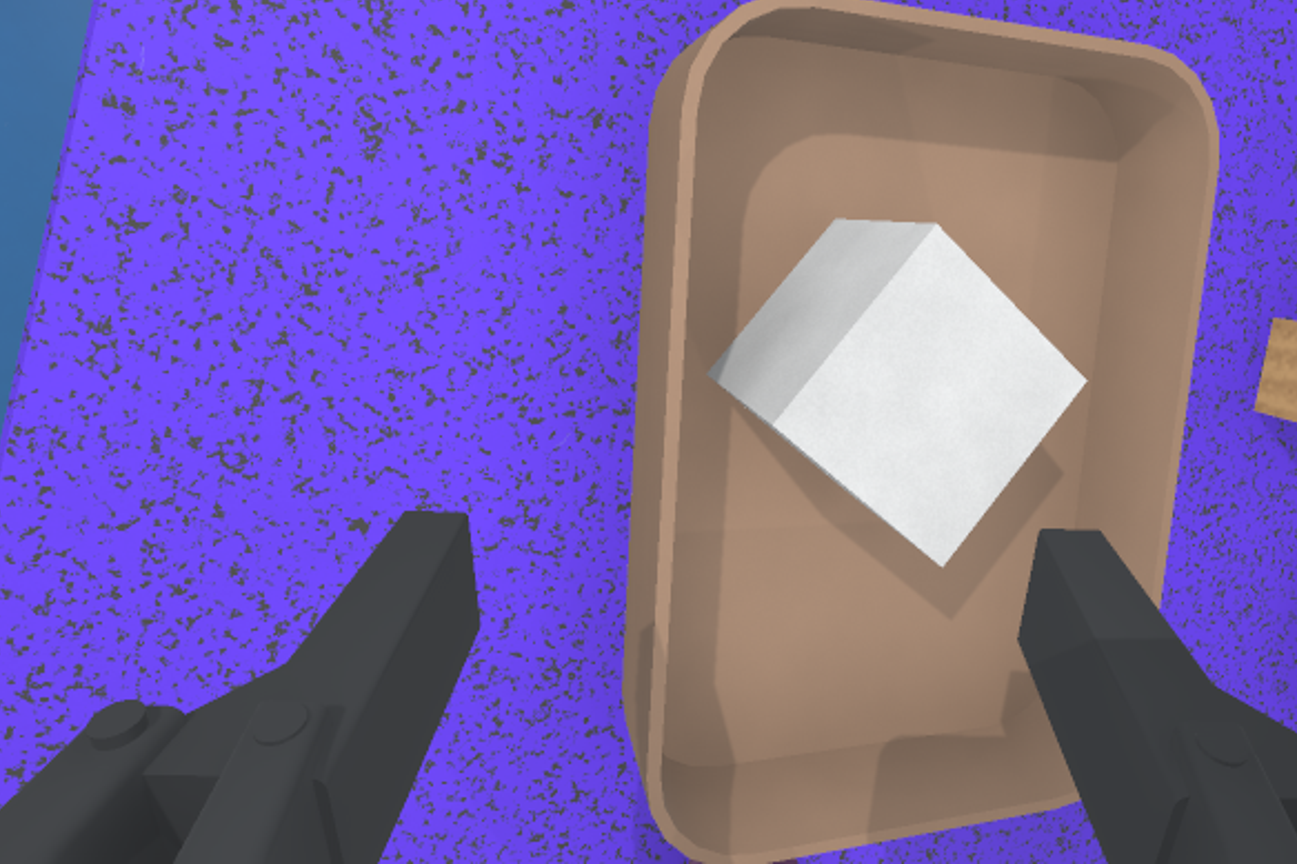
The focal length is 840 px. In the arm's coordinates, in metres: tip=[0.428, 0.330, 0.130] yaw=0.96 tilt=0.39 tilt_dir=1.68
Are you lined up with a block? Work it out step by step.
Block: at (900, 376)
Going straight down, the gripper lands at: (628, 404)
Error right in the image ≈ 0.050 m
Error up in the image ≈ 0.018 m
Image right, in the arm's axes = (cos(yaw), sin(yaw)) = (cos(0.96), sin(0.96)) = (0.574, 0.819)
Image up, in the arm's axes = (-sin(yaw), cos(yaw)) = (-0.819, 0.574)
Move = error right * image right + error up * image up = 0.050 * (0.574, 0.819) + 0.018 * (-0.819, 0.574) = (0.014, 0.051) m
New position = tip + move = (0.428, 0.330) + (0.014, 0.051) = (0.442, 0.381) m
Distance to move = sqrt(0.014^2 + 0.051^2) = 0.053 m
Lined up (within 0.02 m)? 0.053 >= 0.02, so no
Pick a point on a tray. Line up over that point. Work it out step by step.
Tray: at (776, 560)
Going straight down, the gripper lands at: (628, 404)
Error right in the image ≈ 0.043 m
Error up in the image ≈ -0.047 m
Image right, in the arm's axes = (cos(yaw), sin(yaw)) = (cos(0.96), sin(0.96)) = (0.574, 0.819)
Image up, in the arm's axes = (-sin(yaw), cos(yaw)) = (-0.819, 0.574)
Move = error right * image right + error up * image up = 0.043 * (0.574, 0.819) + (-0.047) * (-0.819, 0.574) = (0.063, 0.008) m
New position = tip + move = (0.428, 0.330) + (0.063, 0.008) = (0.491, 0.338) m
Distance to move = sqrt(0.063^2 + 0.008^2) = 0.064 m
Lined up to begin with (within 0.02 m)? 0.064 >= 0.02, so no
